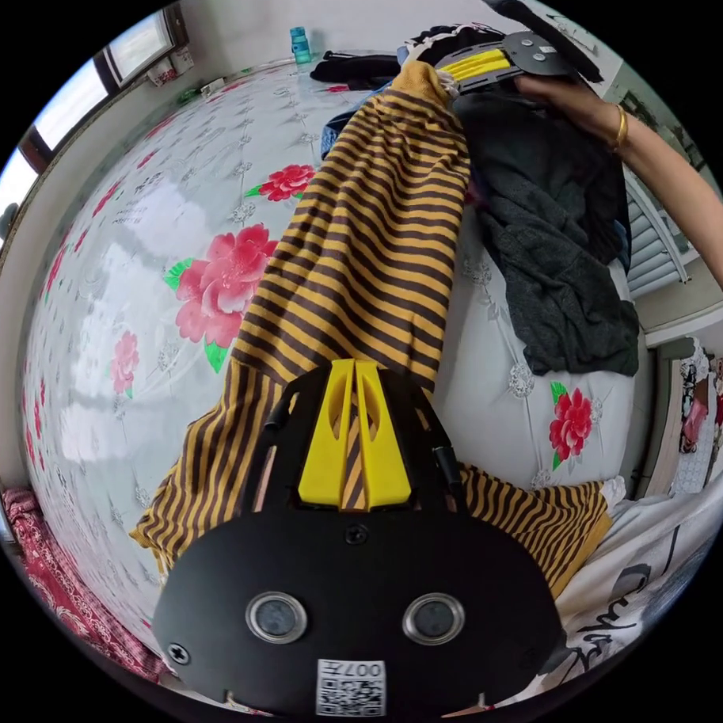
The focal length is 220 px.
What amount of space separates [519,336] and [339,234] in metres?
0.189

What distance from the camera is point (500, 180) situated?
0.526ft

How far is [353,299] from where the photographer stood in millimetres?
167

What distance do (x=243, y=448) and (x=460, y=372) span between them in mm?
194

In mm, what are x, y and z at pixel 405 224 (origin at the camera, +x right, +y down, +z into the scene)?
(41, -128, 183)

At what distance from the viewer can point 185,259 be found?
0.206 m

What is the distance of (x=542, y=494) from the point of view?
157 millimetres

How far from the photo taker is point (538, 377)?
0.600ft

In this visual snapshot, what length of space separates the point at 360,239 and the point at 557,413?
0.866ft

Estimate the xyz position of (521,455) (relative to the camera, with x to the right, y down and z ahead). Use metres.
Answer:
(0.155, 0.092, 0.171)

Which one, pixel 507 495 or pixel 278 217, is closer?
pixel 507 495

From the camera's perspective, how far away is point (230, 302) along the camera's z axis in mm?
196

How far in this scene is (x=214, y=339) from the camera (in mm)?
190

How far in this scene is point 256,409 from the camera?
16.4 centimetres

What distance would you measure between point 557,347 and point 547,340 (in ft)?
0.046

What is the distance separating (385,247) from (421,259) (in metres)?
0.034

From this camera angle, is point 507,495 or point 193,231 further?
point 193,231

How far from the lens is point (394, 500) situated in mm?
60

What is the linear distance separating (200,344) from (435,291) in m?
0.224

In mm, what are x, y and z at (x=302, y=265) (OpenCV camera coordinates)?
(-50, -80, 173)
